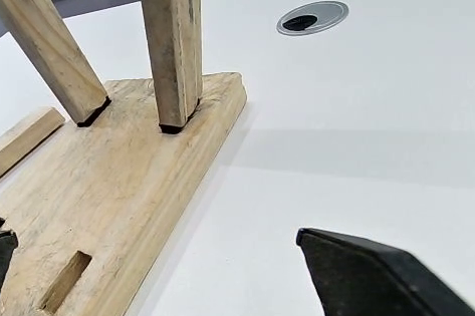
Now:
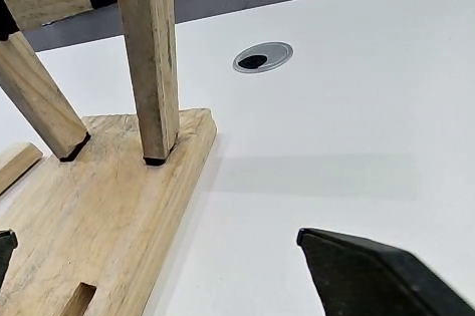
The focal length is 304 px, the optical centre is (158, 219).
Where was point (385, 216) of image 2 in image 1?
[432, 205]
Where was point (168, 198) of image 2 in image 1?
[179, 168]
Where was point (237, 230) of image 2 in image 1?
[253, 209]
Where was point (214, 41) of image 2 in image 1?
[259, 0]
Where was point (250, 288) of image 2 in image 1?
[258, 274]
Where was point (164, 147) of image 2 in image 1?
[180, 114]
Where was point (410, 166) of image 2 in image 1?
[472, 148]
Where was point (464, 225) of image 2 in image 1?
out of view
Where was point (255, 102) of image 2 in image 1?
[295, 68]
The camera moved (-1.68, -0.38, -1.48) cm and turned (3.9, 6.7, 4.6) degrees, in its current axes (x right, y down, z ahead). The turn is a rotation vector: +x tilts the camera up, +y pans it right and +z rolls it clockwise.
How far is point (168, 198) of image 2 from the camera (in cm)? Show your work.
Same point in image 1: (179, 168)
Lens distortion: small
With the camera's turn undone = (179, 168) rotated by (-3.9, -6.7, -4.6) degrees = (140, 189)
Shift in x = 140 - 168 = -28 px
Pixels from centre = 140 - 158 = -18 px
Depth = (focal length * move right - pixels from centre * move ahead) / shift = (304 * (-1.68) - (-18) * (-1.48)) / (-28) = (-510.72 - 26.64) / (-28) = -537.36 / (-28) = 19.2 cm
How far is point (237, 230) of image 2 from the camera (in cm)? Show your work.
Same point in image 1: (253, 209)
Lens distortion: small
With the camera's turn undone = (253, 209) rotated by (-3.9, -6.7, -4.6) degrees = (215, 224)
Shift in x = 215 - 237 = -22 px
Pixels from centre = 215 - 158 = 57 px
Depth = (focal length * move right - pixels from centre * move ahead) / shift = (304 * (-1.68) - 57 * (-1.48)) / (-22) = (-510.72 - (-84.36)) / (-22) = -426.36 / (-22) = 19.4 cm
